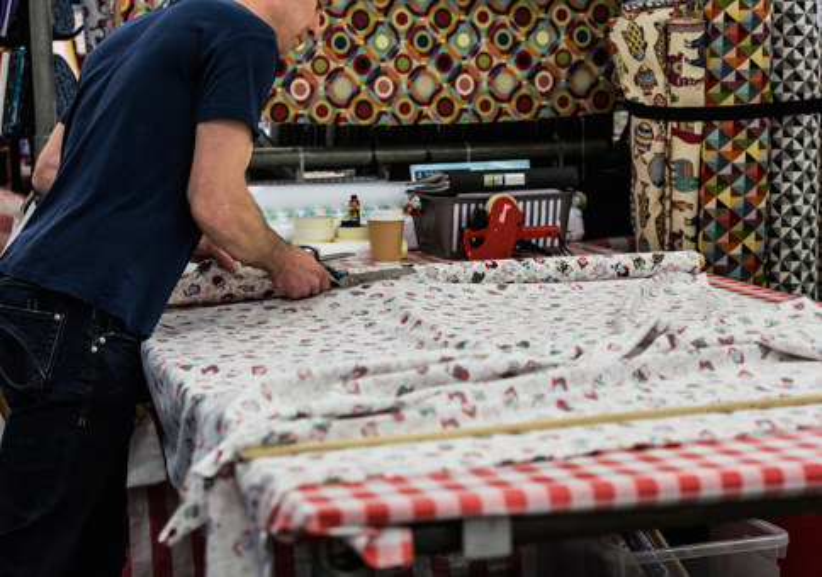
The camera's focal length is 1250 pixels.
**Question:** I'm wondering how far the fabric roll seen at x=646, y=133 is from pixel x=799, y=426. In m, please. Tell me briefly.
**Answer:** Somewhere around 1.66 m.

**Question:** Please give distance of the scissors seen at x=357, y=277 from the plastic storage bin seen at x=462, y=206. In m, please. Tell me briefly.
**Answer:** Looks like 0.54 m.

**Question:** Tell me: the scissors or the plastic storage bin seen at x=462, y=206, which is nearer the camera? Answer in a sentence.
**Answer:** Pretty sure it's the scissors.

**Question:** From pixel x=440, y=140, how far is the red tape dispenser seen at x=503, y=231? In m, please. Tell me briefly.
**Answer:** Straight line: 0.82 m.

